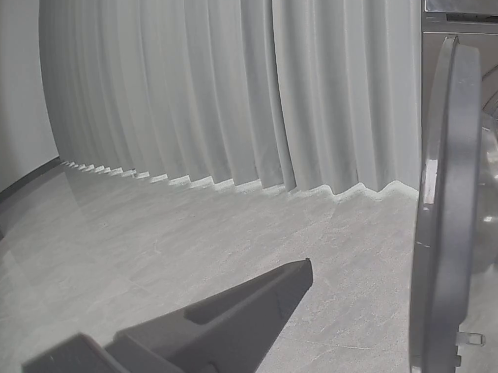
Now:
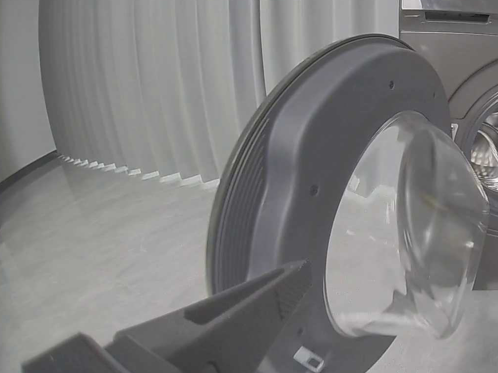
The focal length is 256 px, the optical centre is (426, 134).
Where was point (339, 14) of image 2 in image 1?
[351, 16]
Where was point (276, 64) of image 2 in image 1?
[289, 65]
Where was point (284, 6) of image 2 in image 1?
[296, 8]
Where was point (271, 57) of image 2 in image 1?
[285, 59]
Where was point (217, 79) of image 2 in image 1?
[229, 81]
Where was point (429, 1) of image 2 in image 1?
[449, 4]
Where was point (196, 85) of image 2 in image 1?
[207, 87]
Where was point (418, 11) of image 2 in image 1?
[439, 13]
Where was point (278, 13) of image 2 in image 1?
[290, 15]
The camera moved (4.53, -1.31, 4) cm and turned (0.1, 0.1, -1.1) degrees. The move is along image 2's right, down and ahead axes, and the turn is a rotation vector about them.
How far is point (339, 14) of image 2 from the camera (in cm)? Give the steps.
Match in image 1: (351, 16)
Lens distortion: too large to triangulate
Depth ≈ 92.7 cm
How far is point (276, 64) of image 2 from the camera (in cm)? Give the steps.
Match in image 1: (289, 65)
Lens distortion: too large to triangulate
Depth ≈ 95.9 cm
